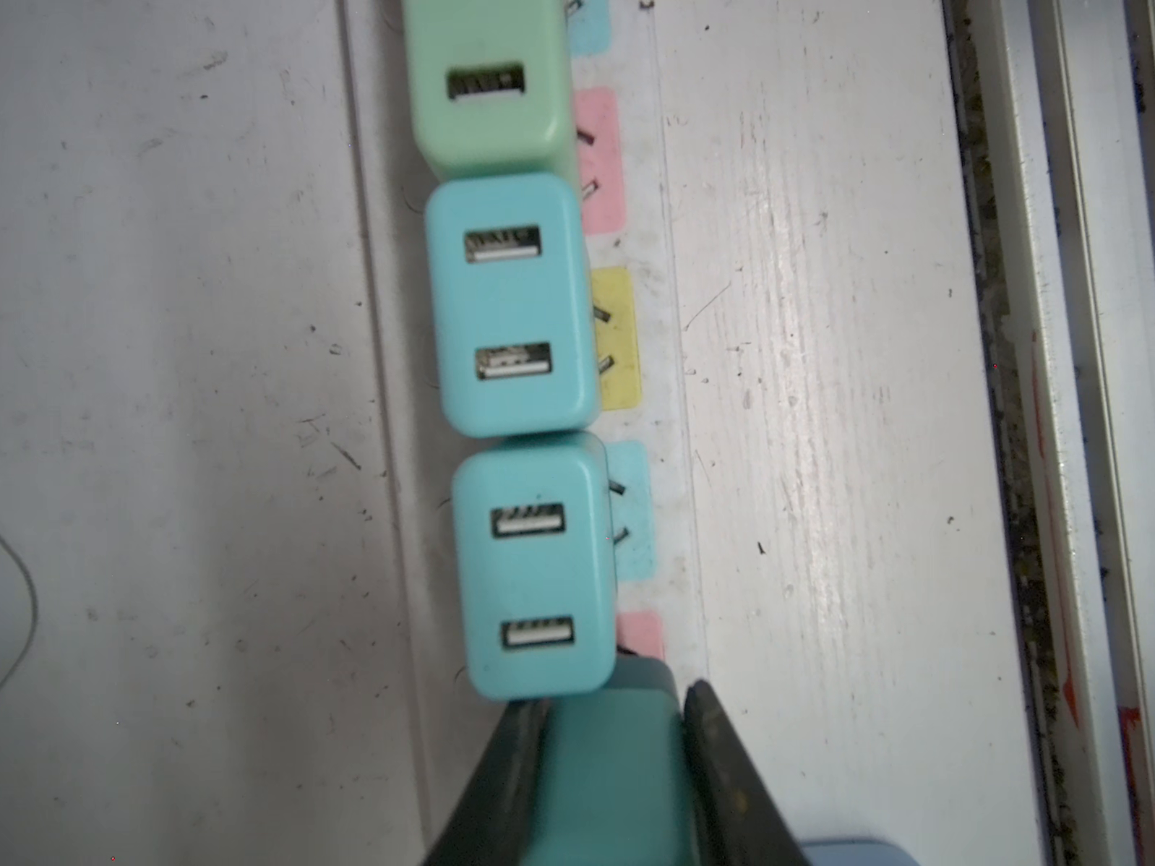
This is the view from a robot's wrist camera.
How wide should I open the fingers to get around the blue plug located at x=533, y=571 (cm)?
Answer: Somewhere near 3 cm.
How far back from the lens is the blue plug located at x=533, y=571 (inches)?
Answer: About 3 in from the camera.
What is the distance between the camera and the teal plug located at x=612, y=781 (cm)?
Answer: Around 7 cm.
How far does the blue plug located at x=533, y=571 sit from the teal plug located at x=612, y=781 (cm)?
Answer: Roughly 3 cm.
